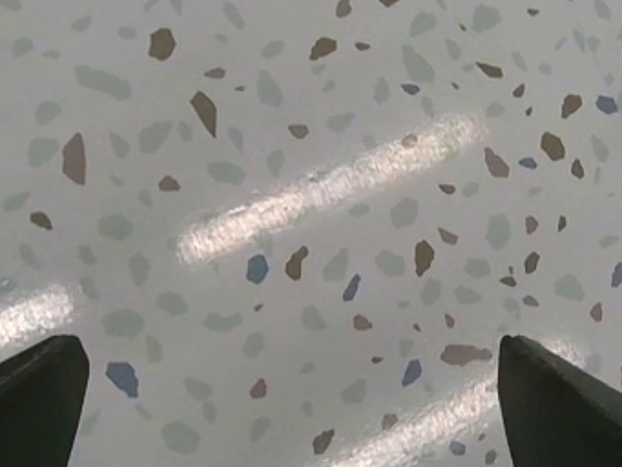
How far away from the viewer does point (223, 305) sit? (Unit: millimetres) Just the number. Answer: 381
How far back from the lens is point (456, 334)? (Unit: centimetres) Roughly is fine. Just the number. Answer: 40
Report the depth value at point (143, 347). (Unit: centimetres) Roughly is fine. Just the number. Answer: 37
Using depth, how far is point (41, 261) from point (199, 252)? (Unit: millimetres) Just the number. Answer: 81
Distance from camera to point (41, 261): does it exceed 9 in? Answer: Yes
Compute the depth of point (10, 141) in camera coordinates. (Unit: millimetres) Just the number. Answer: 372
